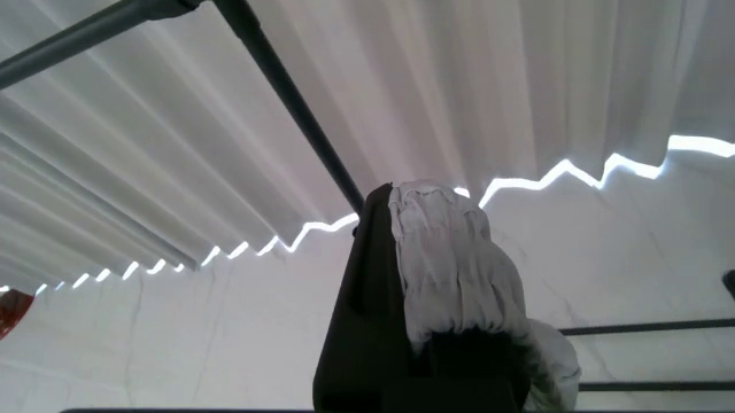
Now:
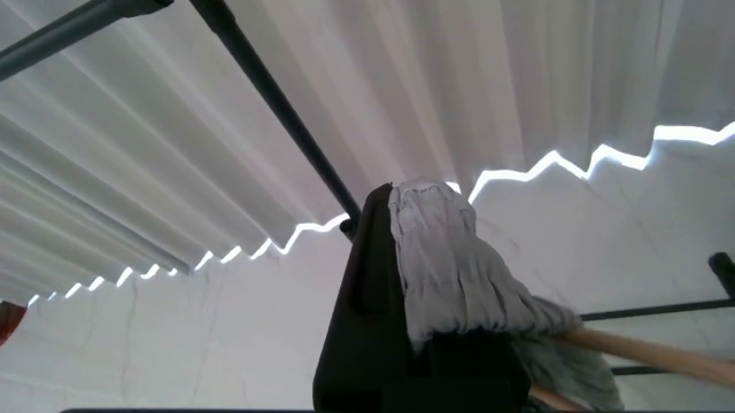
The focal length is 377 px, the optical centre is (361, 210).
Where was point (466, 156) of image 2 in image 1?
[477, 162]
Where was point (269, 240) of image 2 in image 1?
[276, 237]
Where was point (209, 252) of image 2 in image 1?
[216, 248]
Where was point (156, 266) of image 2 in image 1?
[163, 261]
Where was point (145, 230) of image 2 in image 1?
[153, 224]
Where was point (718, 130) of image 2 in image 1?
[732, 142]
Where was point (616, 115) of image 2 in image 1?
[631, 125]
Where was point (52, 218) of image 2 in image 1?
[62, 209]
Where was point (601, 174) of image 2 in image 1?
[614, 184]
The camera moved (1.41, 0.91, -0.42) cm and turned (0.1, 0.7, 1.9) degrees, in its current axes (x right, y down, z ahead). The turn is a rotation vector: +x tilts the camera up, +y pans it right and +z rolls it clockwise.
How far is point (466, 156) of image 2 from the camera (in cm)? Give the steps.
In image 1: (477, 162)
Lens distortion: small
Without the rotation = (477, 162) rotated by (-0.1, -0.7, -1.9) degrees = (470, 159)
Parallax in x = 470 − 466 = 4 px, too small to triangulate
Estimated depth ≈ 131.2 cm
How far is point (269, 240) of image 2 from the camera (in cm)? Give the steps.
In image 1: (276, 237)
Lens distortion: small
Without the rotation = (276, 237) rotated by (-0.1, -0.7, -1.9) degrees = (272, 241)
Parallax in x = 272 − 269 = 3 px, too small to triangulate
Estimated depth ≈ 169.9 cm
